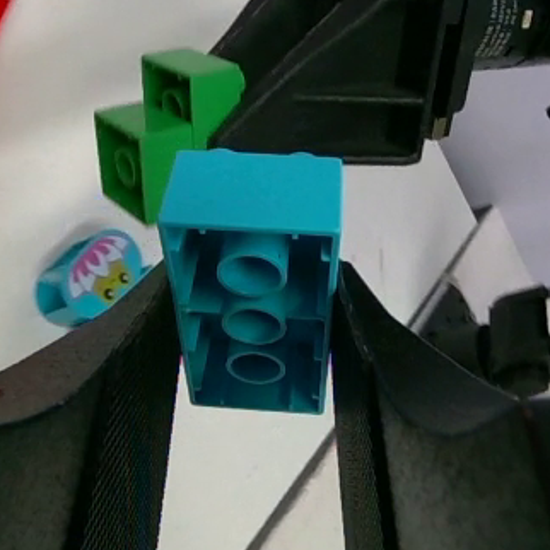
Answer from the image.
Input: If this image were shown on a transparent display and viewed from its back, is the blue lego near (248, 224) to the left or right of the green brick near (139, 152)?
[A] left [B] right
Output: [A] left
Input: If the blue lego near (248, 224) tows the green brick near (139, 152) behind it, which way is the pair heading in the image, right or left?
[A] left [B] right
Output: [B] right
